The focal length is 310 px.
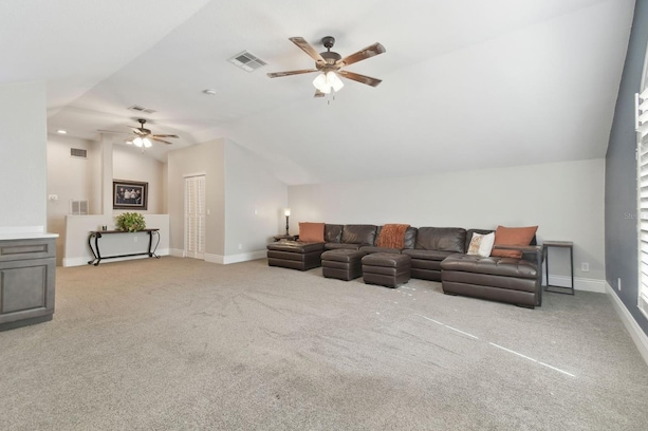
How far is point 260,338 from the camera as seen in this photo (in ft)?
9.22

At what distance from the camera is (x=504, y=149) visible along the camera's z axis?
16.1 feet

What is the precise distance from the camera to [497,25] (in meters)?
3.02

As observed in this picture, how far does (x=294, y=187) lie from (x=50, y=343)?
20.2 ft

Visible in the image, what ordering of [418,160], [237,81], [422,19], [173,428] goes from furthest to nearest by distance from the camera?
[418,160] > [237,81] > [422,19] > [173,428]

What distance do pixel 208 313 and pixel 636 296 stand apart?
13.8ft

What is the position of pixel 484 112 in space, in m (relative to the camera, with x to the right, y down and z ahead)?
(2.25, -1.45, 4.29)

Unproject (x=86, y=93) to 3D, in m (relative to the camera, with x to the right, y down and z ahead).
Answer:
(-3.58, -1.84, 4.59)

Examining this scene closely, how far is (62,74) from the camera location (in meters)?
3.44

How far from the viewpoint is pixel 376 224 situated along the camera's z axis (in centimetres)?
689

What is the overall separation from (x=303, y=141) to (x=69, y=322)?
180 inches

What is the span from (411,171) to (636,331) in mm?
4134

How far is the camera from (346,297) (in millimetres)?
4196

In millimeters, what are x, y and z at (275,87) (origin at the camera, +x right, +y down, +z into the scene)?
(-712, -1881, 4471)

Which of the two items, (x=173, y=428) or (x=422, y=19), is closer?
(x=173, y=428)

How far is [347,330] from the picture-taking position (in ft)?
9.95

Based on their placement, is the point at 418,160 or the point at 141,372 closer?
the point at 141,372

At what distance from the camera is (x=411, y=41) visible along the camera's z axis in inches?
130

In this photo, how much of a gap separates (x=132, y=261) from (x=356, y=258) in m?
5.42

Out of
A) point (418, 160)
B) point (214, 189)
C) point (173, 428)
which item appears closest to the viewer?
point (173, 428)

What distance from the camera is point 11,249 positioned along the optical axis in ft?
9.91

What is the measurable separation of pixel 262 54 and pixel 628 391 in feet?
14.1

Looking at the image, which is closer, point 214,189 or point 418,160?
point 418,160
